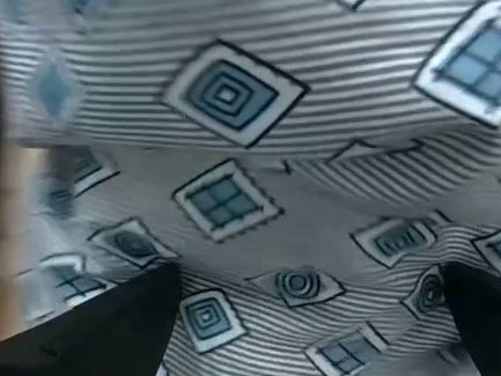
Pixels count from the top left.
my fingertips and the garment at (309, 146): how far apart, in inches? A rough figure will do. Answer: 2
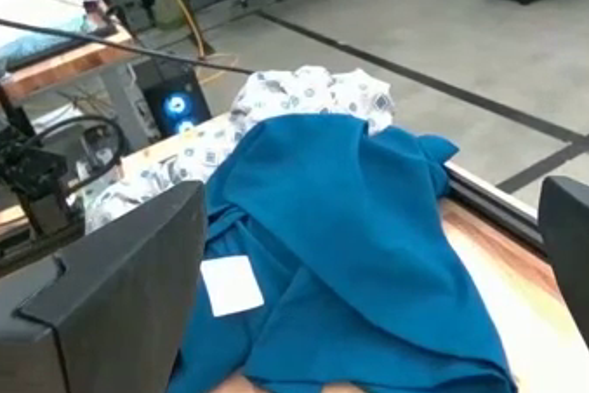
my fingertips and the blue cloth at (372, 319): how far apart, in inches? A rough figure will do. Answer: 14
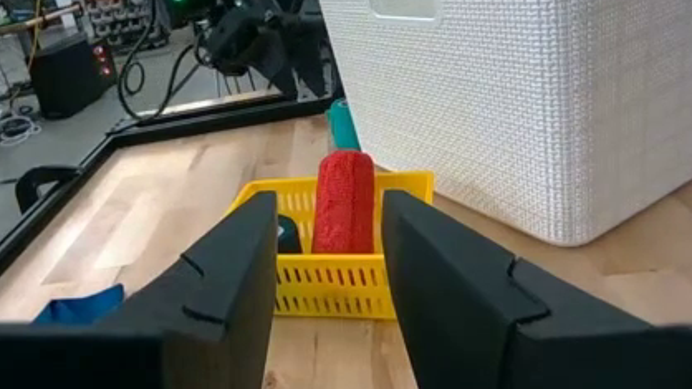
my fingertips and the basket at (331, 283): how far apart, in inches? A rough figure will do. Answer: 10
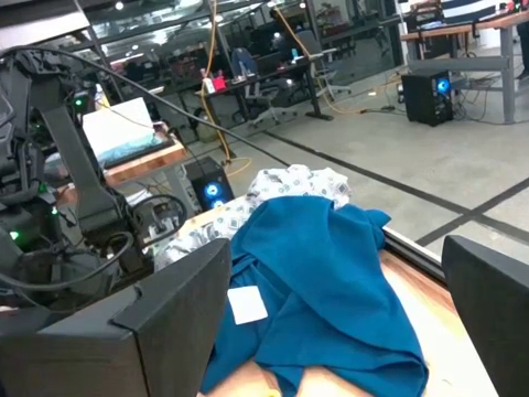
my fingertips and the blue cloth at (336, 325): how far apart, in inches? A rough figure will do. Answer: 14
